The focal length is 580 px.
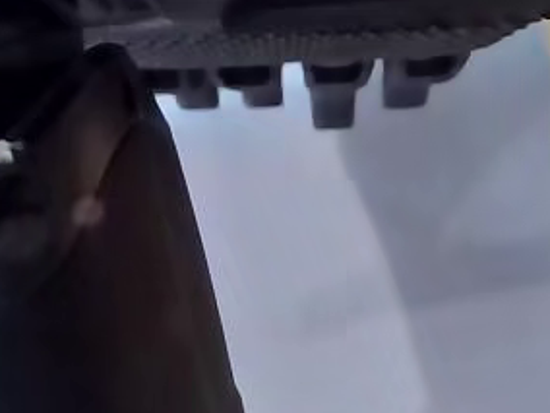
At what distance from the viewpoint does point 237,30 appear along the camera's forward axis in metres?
0.082

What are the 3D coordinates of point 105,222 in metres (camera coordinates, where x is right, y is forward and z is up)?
(-0.018, 0.062, -0.002)

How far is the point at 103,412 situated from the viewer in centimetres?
6.2

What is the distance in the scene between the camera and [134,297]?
6.7cm

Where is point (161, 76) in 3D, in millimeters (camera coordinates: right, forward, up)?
(-22, 108, 25)

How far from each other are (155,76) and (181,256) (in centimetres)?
4.5

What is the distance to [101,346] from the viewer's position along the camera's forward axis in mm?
61

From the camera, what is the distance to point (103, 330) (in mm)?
61

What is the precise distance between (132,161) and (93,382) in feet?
0.081

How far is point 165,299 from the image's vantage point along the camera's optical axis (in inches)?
2.83

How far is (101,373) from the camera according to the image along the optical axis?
2.39 inches

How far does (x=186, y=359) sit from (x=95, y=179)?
0.088ft

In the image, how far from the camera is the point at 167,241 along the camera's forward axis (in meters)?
0.073

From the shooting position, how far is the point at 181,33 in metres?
0.085

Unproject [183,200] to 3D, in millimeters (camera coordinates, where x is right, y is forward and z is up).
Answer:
(-13, 80, 1)

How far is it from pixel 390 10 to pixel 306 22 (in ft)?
0.037
